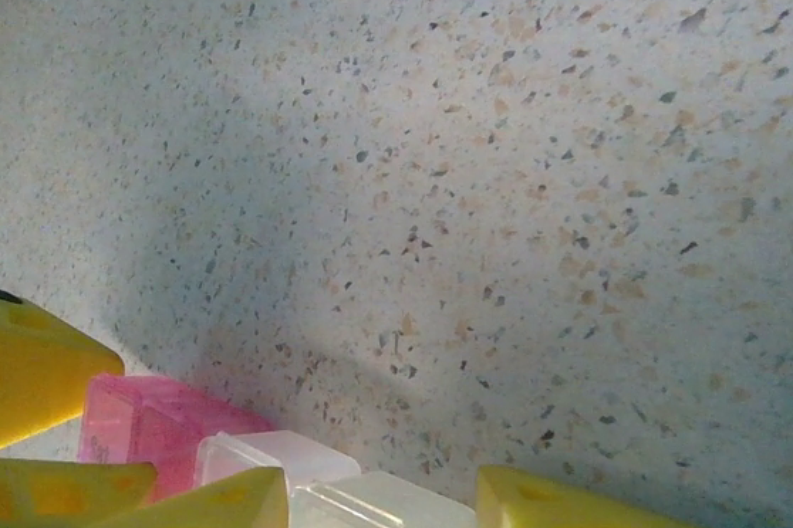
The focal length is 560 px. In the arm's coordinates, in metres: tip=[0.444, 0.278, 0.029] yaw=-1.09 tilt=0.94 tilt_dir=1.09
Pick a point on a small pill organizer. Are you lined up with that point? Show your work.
Small pill organizer: pixel (307, 460)
Where the gripper would land if it went straight down: (393, 492)
Error right in the picture: about -0.025 m
Error up in the picture: about 0.005 m
Picture right, in the arm's axes = (cos(yaw), sin(yaw)) = (cos(-1.09), sin(-1.09)) = (0.462, -0.887)
Picture up, in the arm's axes = (-sin(yaw), cos(yaw)) = (0.887, 0.462)
Move = error right * picture right + error up * picture up = -0.025 * (0.462, -0.887) + 0.005 * (0.887, 0.462) = (-0.007, 0.024) m
New position = tip + move = (0.444, 0.278) + (-0.007, 0.024) = (0.437, 0.302) m
Distance to move = sqrt((-0.007)^2 + 0.024^2) = 0.025 m
Lined up (within 0.02 m)? 0.025 >= 0.02, so no
